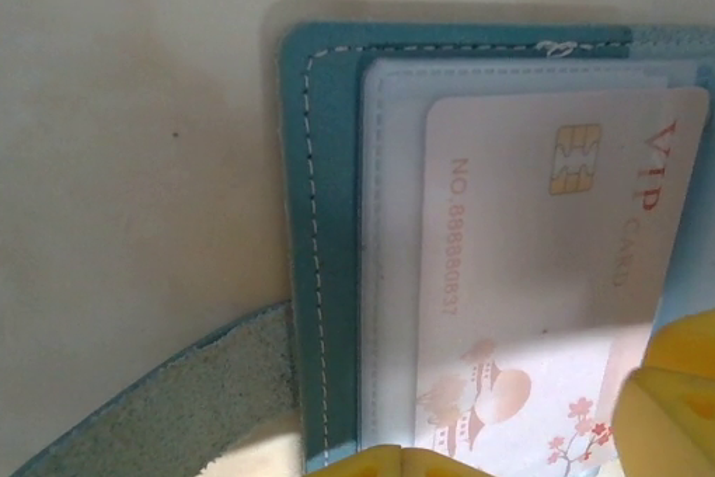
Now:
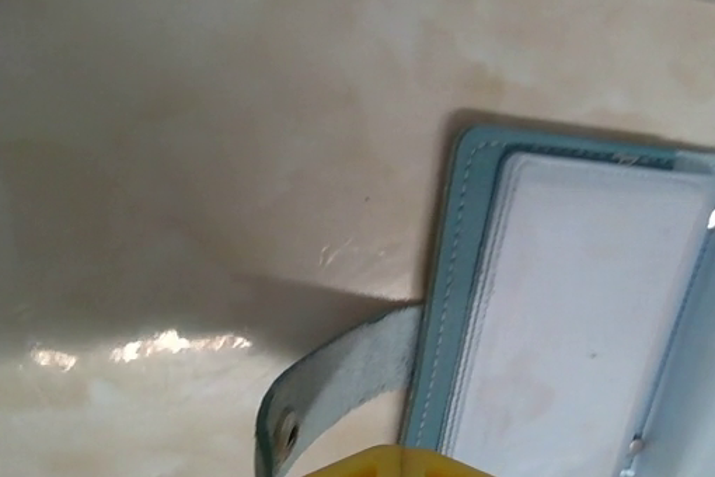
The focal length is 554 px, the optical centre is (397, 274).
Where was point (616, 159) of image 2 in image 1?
[542, 50]
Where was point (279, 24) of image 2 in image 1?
out of view
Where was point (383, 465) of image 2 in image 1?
on the gripper
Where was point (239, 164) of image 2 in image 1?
out of view
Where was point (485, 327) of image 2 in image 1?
[383, 320]
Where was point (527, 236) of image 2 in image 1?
[422, 182]
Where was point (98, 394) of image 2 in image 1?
out of view
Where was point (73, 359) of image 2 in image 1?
out of view
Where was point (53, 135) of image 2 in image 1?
out of view
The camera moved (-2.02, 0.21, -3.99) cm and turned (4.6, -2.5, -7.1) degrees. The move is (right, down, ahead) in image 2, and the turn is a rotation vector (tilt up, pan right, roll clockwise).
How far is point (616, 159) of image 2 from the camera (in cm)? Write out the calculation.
Same point in image 1: (542, 50)
Lens distortion: small
Corrected for the turn = (542, 50) rotated by (-4.6, 2.5, 7.1) degrees = (587, 118)
Shift in y = 118 − 159 = -41 px
Pixels from centre = 118 − 274 = -156 px
Depth = (focal length × move down − pixels from centre × move ahead) ÷ shift = (554 × 0.21 − (-156) × (-3.99)) ÷ (-41) = (116.34 − 622.44) ÷ (-41) = -506.1 ÷ (-41) = 12.3 cm
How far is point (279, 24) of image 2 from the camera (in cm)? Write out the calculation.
Same point in image 1: out of view, so can't triangulate
Depth by eye ≈ 9.7 cm
